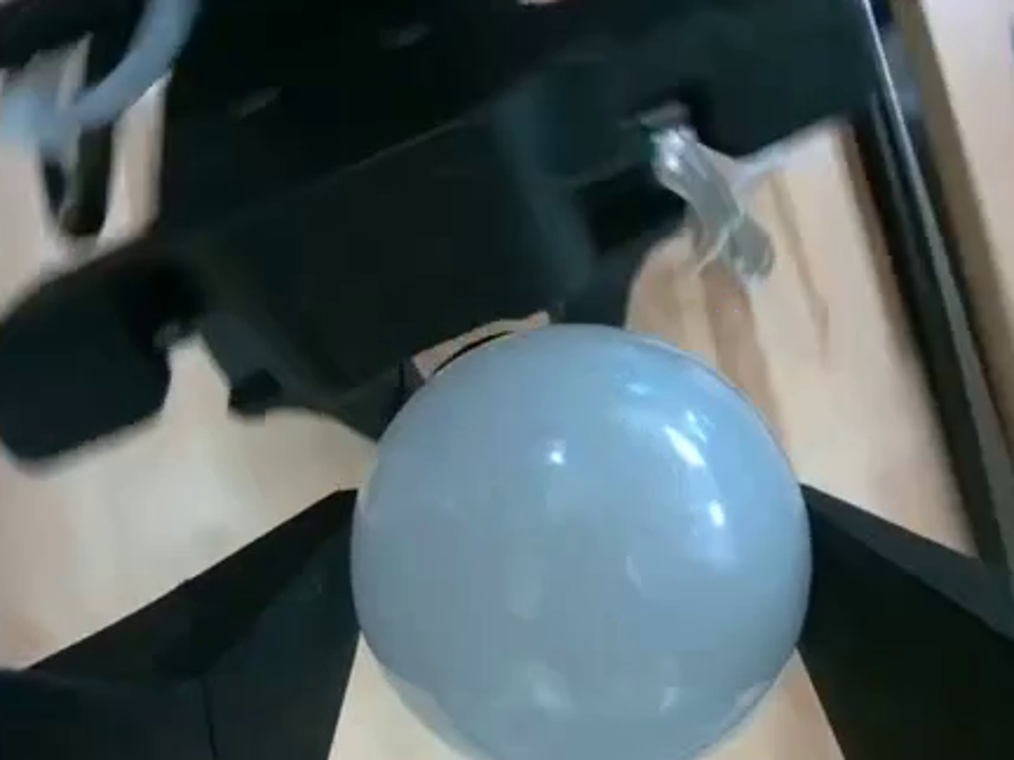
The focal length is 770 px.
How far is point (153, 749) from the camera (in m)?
0.05
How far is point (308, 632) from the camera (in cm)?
8.1
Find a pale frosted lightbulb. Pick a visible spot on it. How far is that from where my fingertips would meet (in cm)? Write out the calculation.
Where the fingertips would meet: at (598, 526), depth ≈ 10.9 cm
Pale frosted lightbulb: at (583, 535), depth ≈ 8.6 cm
Forward = object depth − fingertip depth = 8.6 − 10.9 = -2.3 cm
Right of the fingertips ≈ -0.4 cm
Down from the fingertips ≈ -0.3 cm
Straight-line distance = √(forward² + right² + down²) = √((-2.3)² + (-0.4)² + (-0.3)²) = 2.4 cm
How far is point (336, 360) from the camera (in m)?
0.10
